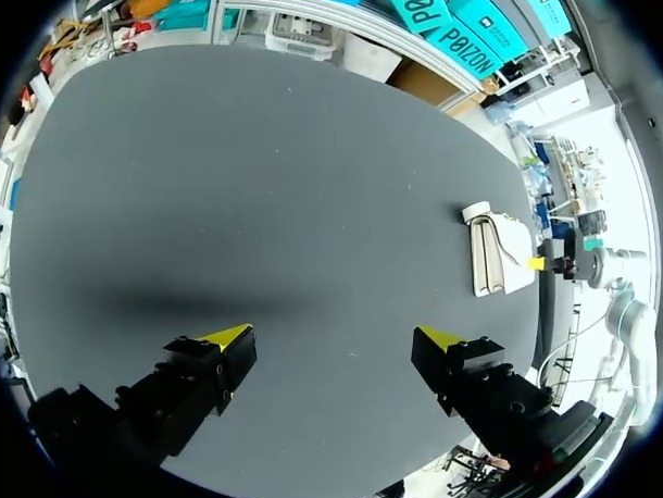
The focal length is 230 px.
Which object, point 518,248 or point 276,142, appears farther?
point 518,248

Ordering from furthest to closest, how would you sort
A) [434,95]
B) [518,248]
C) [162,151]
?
1. [434,95]
2. [518,248]
3. [162,151]

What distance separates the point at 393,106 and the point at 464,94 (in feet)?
2.448

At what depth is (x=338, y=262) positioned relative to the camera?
23.6 cm

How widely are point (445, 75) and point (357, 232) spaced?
0.824 m

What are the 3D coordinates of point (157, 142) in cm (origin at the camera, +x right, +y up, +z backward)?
(-18.2, 11.1, -16.9)

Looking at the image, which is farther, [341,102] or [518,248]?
[518,248]

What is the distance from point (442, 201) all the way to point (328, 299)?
234mm

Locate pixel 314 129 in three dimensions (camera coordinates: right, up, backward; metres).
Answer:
(-0.020, 0.141, -0.246)

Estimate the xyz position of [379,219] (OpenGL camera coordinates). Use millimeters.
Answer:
(57, 35, -265)

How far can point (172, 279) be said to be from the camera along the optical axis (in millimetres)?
168

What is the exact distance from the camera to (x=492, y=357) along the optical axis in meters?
0.063

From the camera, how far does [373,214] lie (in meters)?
0.262

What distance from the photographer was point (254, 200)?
0.685 feet

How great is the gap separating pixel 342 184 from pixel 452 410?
0.766ft

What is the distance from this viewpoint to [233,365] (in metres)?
0.085

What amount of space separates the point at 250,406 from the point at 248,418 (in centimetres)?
1.6

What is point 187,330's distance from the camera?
16.8 centimetres

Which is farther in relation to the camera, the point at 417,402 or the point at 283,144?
the point at 417,402

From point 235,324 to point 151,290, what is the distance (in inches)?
3.39

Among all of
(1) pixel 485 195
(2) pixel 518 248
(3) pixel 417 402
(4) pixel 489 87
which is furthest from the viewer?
(4) pixel 489 87

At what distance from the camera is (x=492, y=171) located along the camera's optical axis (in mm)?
436

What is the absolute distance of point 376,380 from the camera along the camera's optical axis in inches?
9.32
